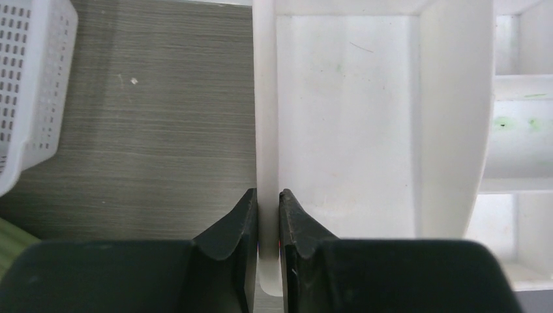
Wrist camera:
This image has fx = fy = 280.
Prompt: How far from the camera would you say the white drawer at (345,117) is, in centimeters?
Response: about 22.1 cm

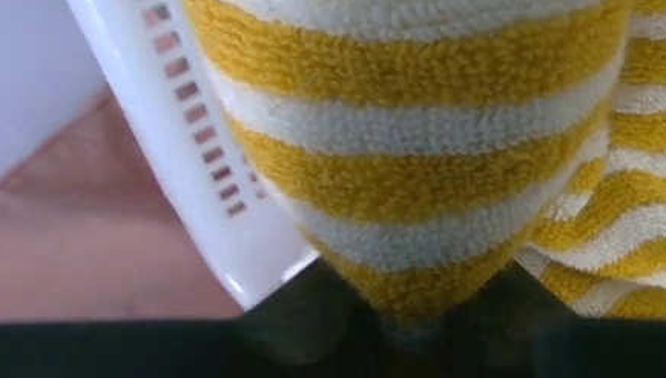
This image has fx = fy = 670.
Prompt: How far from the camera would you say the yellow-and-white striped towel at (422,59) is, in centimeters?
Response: about 6.9 cm

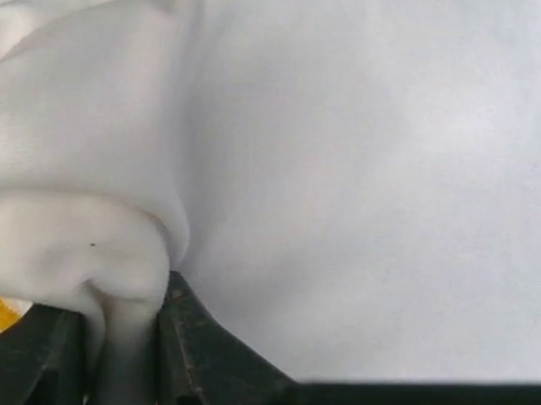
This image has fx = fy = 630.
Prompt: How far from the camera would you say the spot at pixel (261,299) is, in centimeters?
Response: about 15.3 cm

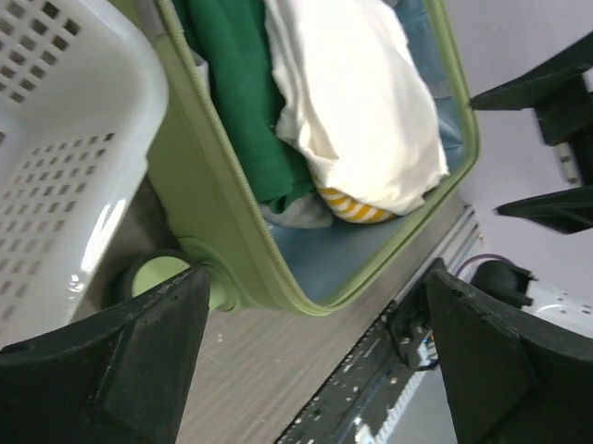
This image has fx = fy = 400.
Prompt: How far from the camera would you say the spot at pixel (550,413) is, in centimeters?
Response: about 6.4 cm

